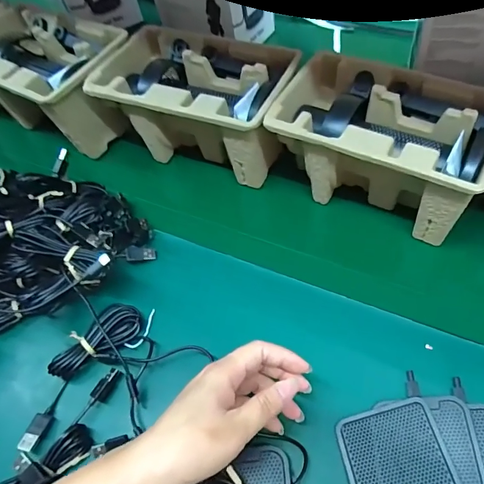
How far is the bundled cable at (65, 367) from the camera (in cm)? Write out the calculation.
Endpoints: (142, 315), (16, 448)
Physical size ≈ 17.1 cm
Size in the image = √((142 − 16)² + (448 − 315)²) = 183 px
Focal length ≈ 390 px
Depth = focal length × physical size ÷ size in the image = 390 × 17.1 ÷ 183 = 36.4 cm
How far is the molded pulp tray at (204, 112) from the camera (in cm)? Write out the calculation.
Endpoints: (85, 91), (270, 132)
Physical size ≈ 23.8 cm
Size in the image = √((270 − 85)² + (132 − 91)²) = 189 px
Depth = focal length × physical size ÷ size in the image = 390 × 23.8 ÷ 189 = 49.1 cm
